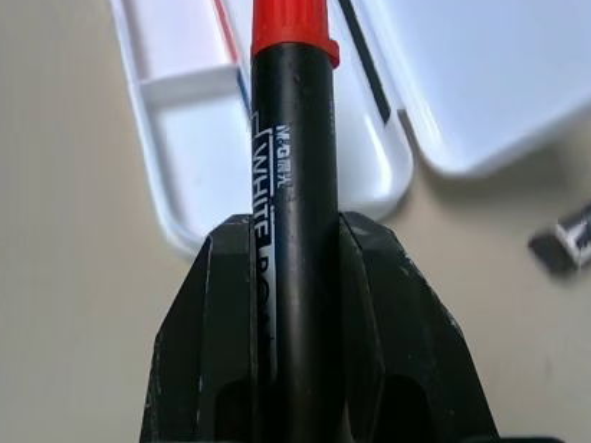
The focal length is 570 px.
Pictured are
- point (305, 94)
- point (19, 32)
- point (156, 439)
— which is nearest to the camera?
point (156, 439)

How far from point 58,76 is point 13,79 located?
0.016m

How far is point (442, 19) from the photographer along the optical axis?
189 millimetres

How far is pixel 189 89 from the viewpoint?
0.201m

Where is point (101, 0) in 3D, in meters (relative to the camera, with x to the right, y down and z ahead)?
(-0.076, -0.086, 0.212)

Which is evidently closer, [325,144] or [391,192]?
[325,144]

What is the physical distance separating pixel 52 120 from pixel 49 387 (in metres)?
0.091

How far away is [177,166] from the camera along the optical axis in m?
0.194

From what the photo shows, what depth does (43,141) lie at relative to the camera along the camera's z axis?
0.191 metres

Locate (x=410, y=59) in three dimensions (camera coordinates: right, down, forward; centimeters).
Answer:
(4.0, -5.7, 20.0)

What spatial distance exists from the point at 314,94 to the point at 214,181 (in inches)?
3.47

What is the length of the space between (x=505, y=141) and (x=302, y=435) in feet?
0.365

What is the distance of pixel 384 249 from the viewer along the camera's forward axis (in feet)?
0.326

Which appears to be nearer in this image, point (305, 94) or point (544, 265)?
point (305, 94)

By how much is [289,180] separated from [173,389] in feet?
0.150

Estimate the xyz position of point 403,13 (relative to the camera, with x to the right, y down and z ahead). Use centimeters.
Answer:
(3.8, -7.4, 20.2)

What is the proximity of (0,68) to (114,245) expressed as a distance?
8.1 cm

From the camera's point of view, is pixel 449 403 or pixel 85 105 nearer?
pixel 449 403

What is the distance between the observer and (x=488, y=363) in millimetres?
188

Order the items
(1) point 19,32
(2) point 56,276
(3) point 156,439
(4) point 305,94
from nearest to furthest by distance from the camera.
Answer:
(3) point 156,439 → (4) point 305,94 → (2) point 56,276 → (1) point 19,32

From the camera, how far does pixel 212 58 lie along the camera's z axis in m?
0.208

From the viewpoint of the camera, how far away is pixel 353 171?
199mm

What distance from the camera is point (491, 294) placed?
0.642 feet
